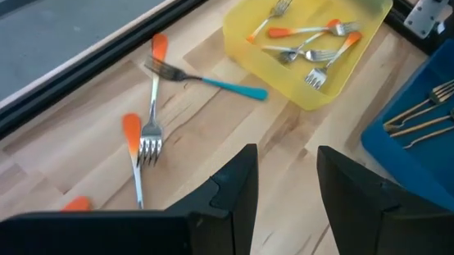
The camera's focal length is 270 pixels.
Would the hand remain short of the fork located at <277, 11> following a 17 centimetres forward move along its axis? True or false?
True.
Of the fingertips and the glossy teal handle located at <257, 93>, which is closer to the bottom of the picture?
The fingertips are nearer the bottom of the picture than the glossy teal handle located at <257, 93>.
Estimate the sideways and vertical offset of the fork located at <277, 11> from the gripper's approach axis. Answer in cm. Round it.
1 centimetre to the right / 6 centimetres up.
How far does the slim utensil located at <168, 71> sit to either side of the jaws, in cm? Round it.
15 centimetres to the left.
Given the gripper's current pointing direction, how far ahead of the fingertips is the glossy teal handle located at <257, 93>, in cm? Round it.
Around 28 centimetres.
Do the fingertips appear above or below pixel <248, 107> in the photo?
In the photo, the fingertips are below pixel <248, 107>.
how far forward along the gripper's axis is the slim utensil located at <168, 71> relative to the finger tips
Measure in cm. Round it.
Around 27 centimetres.
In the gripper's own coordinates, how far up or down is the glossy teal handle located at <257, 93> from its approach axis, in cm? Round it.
6 centimetres down.
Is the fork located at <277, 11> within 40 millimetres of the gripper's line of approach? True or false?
False.
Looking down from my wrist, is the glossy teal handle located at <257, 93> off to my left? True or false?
True.
